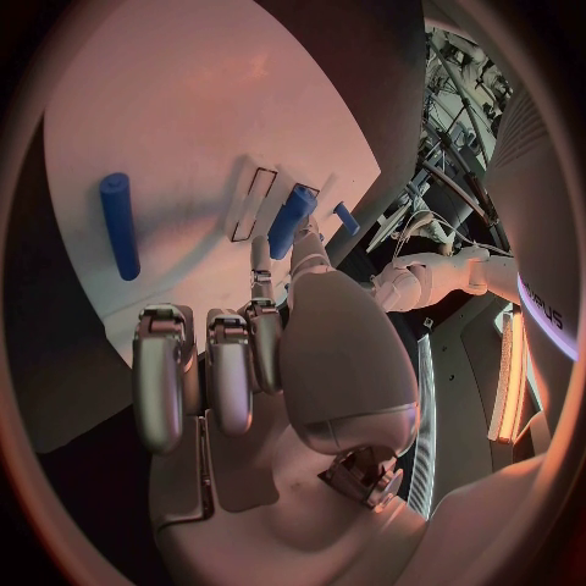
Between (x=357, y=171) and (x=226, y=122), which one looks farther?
(x=357, y=171)

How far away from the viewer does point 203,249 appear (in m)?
0.12

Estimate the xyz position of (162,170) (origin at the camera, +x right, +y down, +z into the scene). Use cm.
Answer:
(-6.4, -5.0, 6.1)

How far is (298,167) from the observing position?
0.13 m

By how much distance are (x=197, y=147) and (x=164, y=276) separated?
0.09 meters

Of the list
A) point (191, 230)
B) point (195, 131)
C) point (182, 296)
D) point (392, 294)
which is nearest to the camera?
point (195, 131)

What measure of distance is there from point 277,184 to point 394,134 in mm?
232

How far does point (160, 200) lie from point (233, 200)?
0.169 ft

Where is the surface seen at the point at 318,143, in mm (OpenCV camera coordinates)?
(26, -103, 119)

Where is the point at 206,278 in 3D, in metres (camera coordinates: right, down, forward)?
(-0.083, -0.011, 0.156)

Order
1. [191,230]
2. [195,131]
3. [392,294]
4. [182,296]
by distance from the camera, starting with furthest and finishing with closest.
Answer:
1. [392,294]
2. [182,296]
3. [191,230]
4. [195,131]

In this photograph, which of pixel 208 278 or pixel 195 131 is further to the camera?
pixel 208 278

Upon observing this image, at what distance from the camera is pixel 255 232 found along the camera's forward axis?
0.14 metres

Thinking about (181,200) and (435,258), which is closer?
(181,200)

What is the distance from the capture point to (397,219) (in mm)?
1390

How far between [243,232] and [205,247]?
0.03 meters

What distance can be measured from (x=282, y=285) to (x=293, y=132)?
0.27 metres

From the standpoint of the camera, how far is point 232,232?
121 millimetres

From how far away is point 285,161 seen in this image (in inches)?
4.50

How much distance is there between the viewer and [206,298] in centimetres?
18.0

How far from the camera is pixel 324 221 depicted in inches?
9.54

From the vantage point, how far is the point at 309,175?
5.68 inches

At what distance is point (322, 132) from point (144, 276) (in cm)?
16.8
